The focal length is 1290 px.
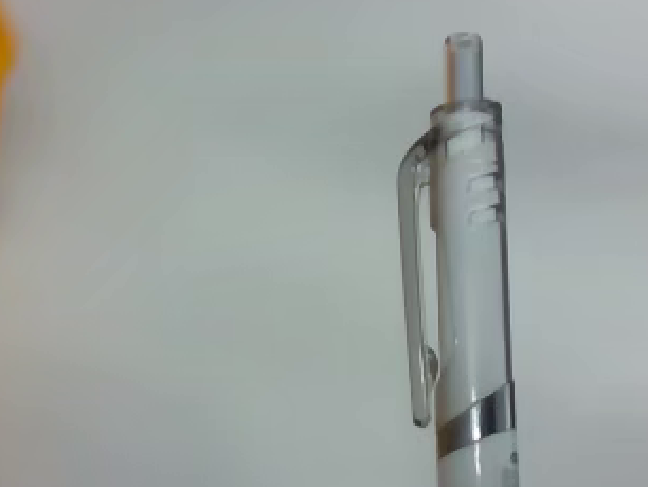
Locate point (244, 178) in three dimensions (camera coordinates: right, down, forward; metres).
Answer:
(-0.027, -0.022, 0.441)

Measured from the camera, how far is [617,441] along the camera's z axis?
0.398 meters

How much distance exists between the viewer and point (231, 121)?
18.12 inches

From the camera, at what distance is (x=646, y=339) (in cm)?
43.5

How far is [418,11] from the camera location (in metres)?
0.541

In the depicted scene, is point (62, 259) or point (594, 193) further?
point (594, 193)

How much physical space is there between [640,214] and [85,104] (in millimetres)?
202

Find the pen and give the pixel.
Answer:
[469, 380]

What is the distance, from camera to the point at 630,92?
53.7 centimetres

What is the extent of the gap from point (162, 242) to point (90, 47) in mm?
101

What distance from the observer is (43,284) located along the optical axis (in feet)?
1.254

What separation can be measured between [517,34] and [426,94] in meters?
0.067

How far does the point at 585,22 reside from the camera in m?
0.566

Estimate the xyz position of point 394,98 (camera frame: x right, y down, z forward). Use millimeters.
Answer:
(26, -55, 495)

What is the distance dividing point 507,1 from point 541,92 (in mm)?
61

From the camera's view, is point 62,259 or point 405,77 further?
point 405,77

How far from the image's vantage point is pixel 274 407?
37.2cm
